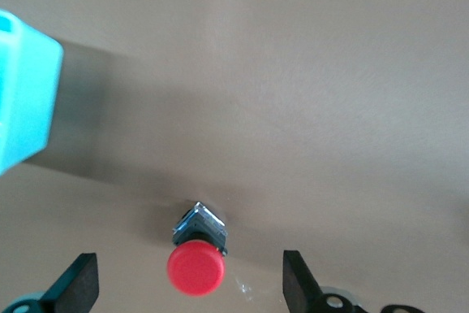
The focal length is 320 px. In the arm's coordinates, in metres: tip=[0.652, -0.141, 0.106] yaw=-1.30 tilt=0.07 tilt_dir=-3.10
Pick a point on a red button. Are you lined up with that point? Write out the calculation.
Red button: pixel (195, 267)
Where the gripper would land: (202, 191)
Offset right in the picture ≈ -0.001 m
Offset up in the picture ≈ -0.029 m
Picture right, in the arm's axes = (cos(yaw), sin(yaw)) = (cos(-1.30), sin(-1.30)) = (0.267, -0.964)
Picture up, in the arm's axes = (-sin(yaw), cos(yaw)) = (0.964, 0.267)
Move = offset right · picture right + offset up · picture up = -0.001 · (0.267, -0.964) + (-0.029) · (0.964, 0.267) = (-0.028, -0.007) m
Target = tip + move = (0.652, -0.141) + (-0.028, -0.007) = (0.624, -0.148) m
Distance to move = √((-0.028)² + (-0.007)²) = 0.029 m
Lined up (within 0.02 m)? 0.029 ≥ 0.02, so no
